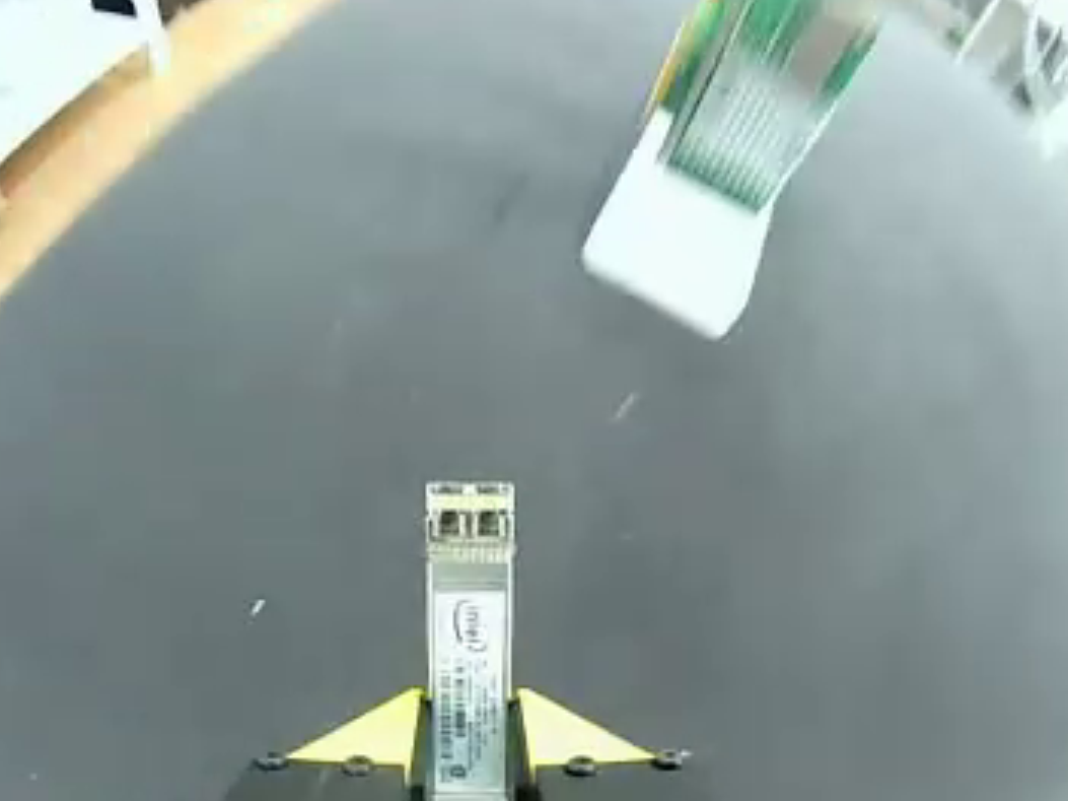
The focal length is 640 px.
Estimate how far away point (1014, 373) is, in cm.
31.2
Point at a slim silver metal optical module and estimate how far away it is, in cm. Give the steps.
Position in the image: (470, 516)
Edge pixels: (430, 642), (509, 642)
Size in the image = 509 - 430 = 79 px
True size ≈ 1.4 cm
Depth = focal length × true size / size in the image = 640 × 1.4 / 79 = 11.3 cm
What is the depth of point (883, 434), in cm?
27.6
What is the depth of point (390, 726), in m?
0.097
